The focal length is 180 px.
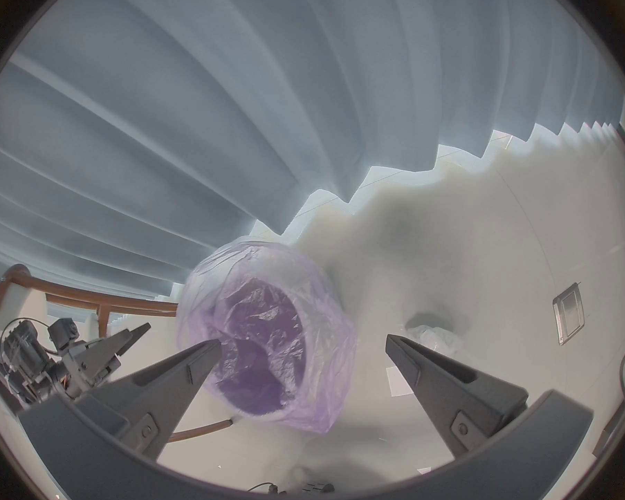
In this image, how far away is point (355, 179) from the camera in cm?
41.4

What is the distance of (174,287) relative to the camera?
0.77m

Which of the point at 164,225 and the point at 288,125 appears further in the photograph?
the point at 164,225

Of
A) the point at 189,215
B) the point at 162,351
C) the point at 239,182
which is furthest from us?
the point at 162,351

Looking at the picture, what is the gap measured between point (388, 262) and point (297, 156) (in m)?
0.32

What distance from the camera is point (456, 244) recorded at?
1.114 feet

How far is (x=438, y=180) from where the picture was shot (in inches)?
15.32

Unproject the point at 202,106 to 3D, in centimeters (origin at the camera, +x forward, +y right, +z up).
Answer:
(21.9, -18.1, 24.2)

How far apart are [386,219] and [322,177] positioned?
0.19 m

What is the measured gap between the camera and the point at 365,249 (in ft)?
1.43

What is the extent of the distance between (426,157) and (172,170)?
0.58 metres

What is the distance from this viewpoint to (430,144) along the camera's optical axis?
0.30 m

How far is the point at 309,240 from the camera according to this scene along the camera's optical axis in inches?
20.22

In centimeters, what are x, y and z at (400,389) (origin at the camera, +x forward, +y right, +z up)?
(30.3, 19.3, -30.0)

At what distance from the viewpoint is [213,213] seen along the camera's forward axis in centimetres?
45.2

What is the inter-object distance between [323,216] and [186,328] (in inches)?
16.75

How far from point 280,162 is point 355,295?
0.36 m

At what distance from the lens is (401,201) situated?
424 mm

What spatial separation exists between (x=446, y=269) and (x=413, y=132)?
294 millimetres

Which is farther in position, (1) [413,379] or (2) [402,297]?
(2) [402,297]

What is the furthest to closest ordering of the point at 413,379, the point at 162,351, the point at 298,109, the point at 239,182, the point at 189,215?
1. the point at 162,351
2. the point at 189,215
3. the point at 239,182
4. the point at 298,109
5. the point at 413,379

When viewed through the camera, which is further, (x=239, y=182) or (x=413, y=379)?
(x=239, y=182)

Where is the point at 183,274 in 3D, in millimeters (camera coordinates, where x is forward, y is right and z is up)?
(673, -565, -103)
